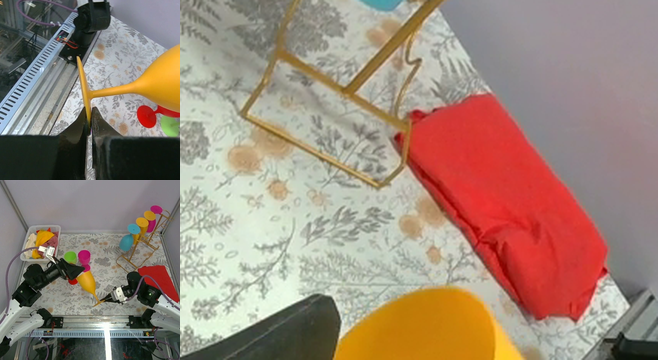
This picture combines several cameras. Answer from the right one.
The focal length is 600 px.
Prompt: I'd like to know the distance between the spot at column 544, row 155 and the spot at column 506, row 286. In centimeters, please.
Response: approximately 30.1 cm

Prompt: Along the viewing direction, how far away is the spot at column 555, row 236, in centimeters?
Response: approximately 72.9 cm

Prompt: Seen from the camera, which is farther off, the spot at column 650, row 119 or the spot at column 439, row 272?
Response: the spot at column 650, row 119

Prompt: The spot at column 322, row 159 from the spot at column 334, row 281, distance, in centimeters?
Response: approximately 13.3 cm

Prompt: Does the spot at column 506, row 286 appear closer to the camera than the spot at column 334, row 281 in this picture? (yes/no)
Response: no

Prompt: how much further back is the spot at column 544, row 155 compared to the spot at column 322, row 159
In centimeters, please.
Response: approximately 28.8 cm

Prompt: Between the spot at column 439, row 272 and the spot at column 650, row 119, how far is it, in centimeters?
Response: approximately 38.3 cm

